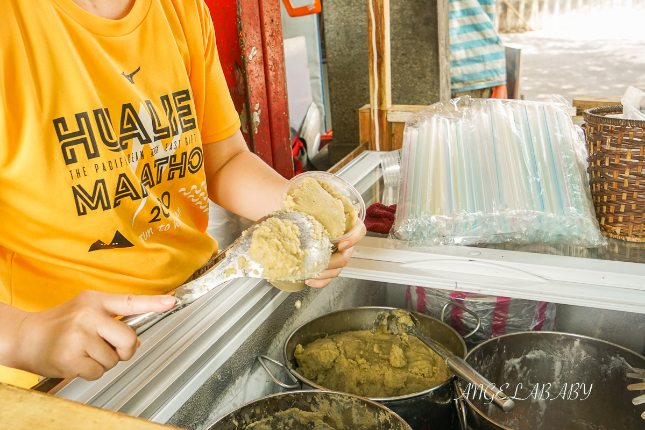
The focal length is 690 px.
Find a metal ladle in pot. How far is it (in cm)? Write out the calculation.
Location: (450, 359)
Edges: (379, 312), (514, 406)
Size in the image = √((514 - 379)² + (406 - 312)²) = 165 px
Physical size ≈ 21.4 cm
Depth = focal length × physical size / size in the image = 690 × 21.4 / 165 = 89.5 cm
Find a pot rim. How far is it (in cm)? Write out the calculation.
Location: (373, 399)
Edges: (282, 350), (467, 352)
Size in the image = √((467 - 282)² + (352 - 350)²) = 185 px
Physical size ≈ 24.2 cm
Depth = focal length × physical size / size in the image = 690 × 24.2 / 185 = 90.3 cm
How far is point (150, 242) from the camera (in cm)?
89.9
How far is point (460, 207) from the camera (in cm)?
102.1
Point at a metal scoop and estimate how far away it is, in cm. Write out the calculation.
Location: (242, 267)
Edges: (120, 320), (324, 235)
Size in the image = √((324 - 120)² + (320 - 235)²) = 221 px
Physical size ≈ 23.9 cm
Depth = focal length × physical size / size in the image = 690 × 23.9 / 221 = 74.6 cm
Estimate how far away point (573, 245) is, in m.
0.986
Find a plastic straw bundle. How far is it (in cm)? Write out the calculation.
Location: (493, 177)
Edges: (402, 169), (586, 183)
Size in the image = √((586 - 402)² + (183 - 169)²) = 185 px
Physical size ≈ 28.3 cm
Depth = focal length × physical size / size in the image = 690 × 28.3 / 185 = 105.6 cm
